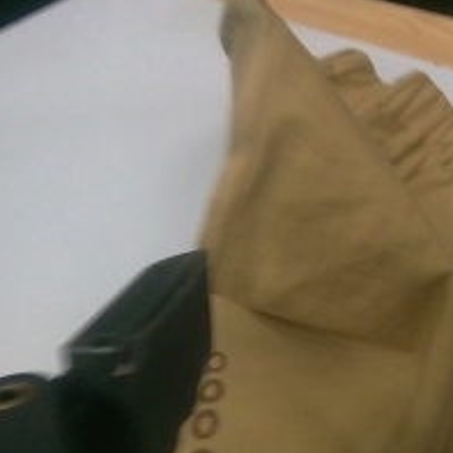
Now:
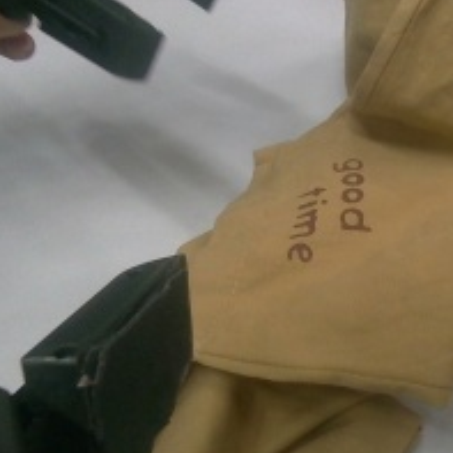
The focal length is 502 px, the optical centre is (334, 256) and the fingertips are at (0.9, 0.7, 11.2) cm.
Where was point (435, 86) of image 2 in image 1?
[287, 285]
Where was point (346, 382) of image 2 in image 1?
out of view
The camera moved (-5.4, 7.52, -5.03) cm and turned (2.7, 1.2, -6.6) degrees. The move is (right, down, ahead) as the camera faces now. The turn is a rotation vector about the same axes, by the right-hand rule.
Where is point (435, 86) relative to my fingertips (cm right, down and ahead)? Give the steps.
Match in image 1: (287, 285)
Lens distortion: small
With the camera's turn undone = (287, 285) rotated by (-2.7, -1.2, 6.6) degrees = (272, 303)
Parallax in y = 303 - 86 = 217 px
Pixels from centre = 303 - 256 = 47 px
Depth = (focal length · move down - pixels from centre · move ahead) / parallax = (502 · 7.52 - 47 · (-5.03)) / 217 = (3775.04 - (-236.41)) / 217 = 4011.45 / 217 = 18.5 cm
Right of the camera = (x - centre x) · depth / focal length = (435 - 334) · 18.5 / 502 = 3.7 cm
Down from the camera = (y - centre y) · depth / focal length = (86 - 256) · 18.5 / 502 = -6.3 cm
Offset = (right, down, depth) - fingertips = (3.7, -6.3, 18.5) - (0.9, 0.7, 11.2) = (2.8, -7.0, 7.3) cm
If I closed now, would that point be between the fingertips? no
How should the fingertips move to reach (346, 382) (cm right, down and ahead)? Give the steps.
Match in image 1: out of view, so can't triangulate
Depth by eye ≈ 15.0 cm
Right of the camera = (x - centre x) · depth / focal length = (346 - 334) · 15.0 / 502 = 0.4 cm
Down from the camera = (y - centre y) · depth / focal length = (382 - 256) · 15.0 / 502 = 3.8 cm
Offset = (right, down, depth) - fingertips = (0.4, 3.8, 15.0) - (0.9, 0.7, 11.2) = (-0.5, 3.1, 3.8) cm
If I closed now, would that point be between the fingertips? no
